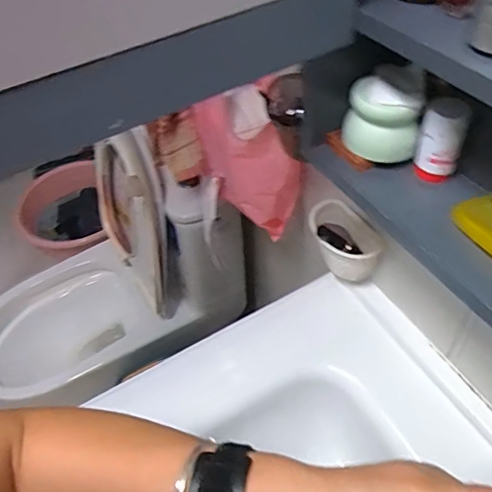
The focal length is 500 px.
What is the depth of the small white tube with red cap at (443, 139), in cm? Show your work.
Opposite edges: (452, 97), (429, 181)
Actual span ≈ 8.3 cm
Span in pixels = √((452 − 429)² + (181 − 97)²) = 87 px
Distance = focal length × actual span ÷ span in pixels = 500 × 8.3 ÷ 87 = 47.7 cm
